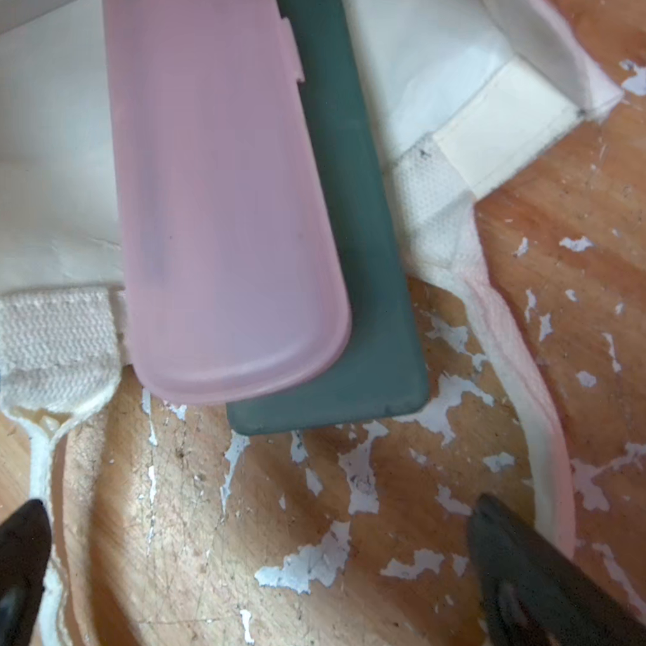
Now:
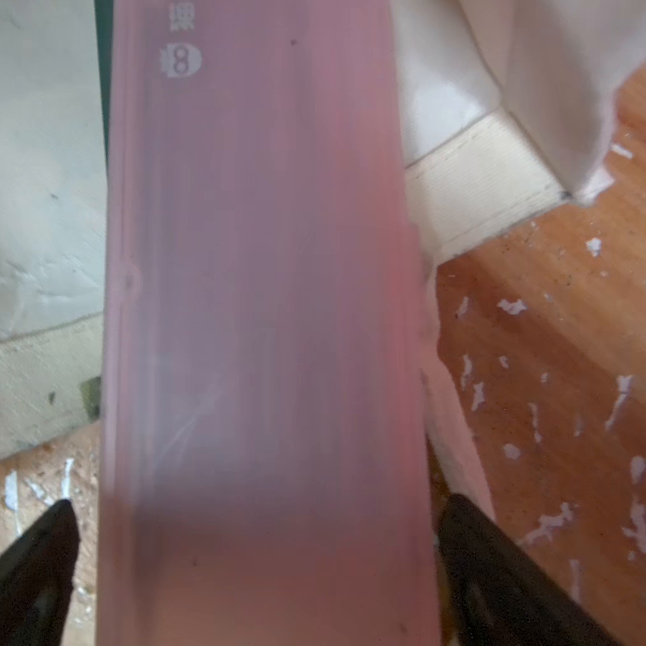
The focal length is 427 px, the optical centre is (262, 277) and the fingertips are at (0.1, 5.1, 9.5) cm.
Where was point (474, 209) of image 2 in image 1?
[504, 145]
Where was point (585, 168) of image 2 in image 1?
[576, 76]
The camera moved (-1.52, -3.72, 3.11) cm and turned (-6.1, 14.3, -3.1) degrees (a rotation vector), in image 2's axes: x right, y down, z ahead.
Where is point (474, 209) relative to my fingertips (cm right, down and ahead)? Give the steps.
In image 1: (504, 145)
Lens distortion: small
With the camera's turn undone = (504, 145) rotated by (6.1, -14.3, 3.1) degrees = (391, 120)
Parallax in y = 120 − 209 = -89 px
Pixels from centre = 120 − 277 = -157 px
Depth = (focal length × move down − pixels from centre × move ahead) ÷ parallax = (427 × (-3.72) − (-157) × 3.11) ÷ (-89) = (-1588.44 − (-488.27)) ÷ (-89) = -1100.17 ÷ (-89) = 12.4 cm
Right of the camera ≈ 6.2 cm
Down from the camera ≈ -1.8 cm
Offset = (right, down, depth) − fingertips = (6.2, -1.8, 12.4) − (0.1, 5.1, 9.5) = (6.1, -6.9, 2.9) cm
Between the fingers? no
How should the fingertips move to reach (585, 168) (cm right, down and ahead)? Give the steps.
In image 1: (576, 76)
Lens distortion: small
With the camera's turn undone = (576, 76) rotated by (6.1, -14.3, 3.1) degrees = (456, 64)
Parallax in x = 456 − 585 = -129 px
Pixels from centre = 456 − 262 = 194 px
Depth = (focal length × move right − pixels from centre × move ahead) ÷ parallax = (427 × (-1.52) − 194 × 3.11) ÷ (-129) = (-649.04 − 603.34) ÷ (-129) = -1252.38 ÷ (-129) = 9.7 cm
Right of the camera ≈ 7.4 cm
Down from the camera ≈ -2.3 cm
Offset = (right, down, depth) − fingertips = (7.4, -2.3, 9.7) − (0.1, 5.1, 9.5) = (7.3, -7.4, 0.2) cm
Between the fingers? no
